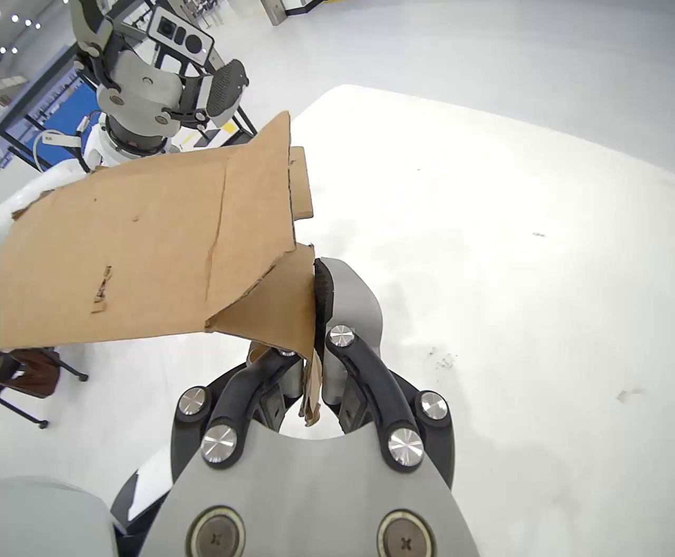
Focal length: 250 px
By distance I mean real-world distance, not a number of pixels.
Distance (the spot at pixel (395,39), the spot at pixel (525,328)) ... 2.67 meters
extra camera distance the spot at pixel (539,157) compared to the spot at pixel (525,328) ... 0.06 meters
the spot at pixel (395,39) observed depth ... 1.93 meters
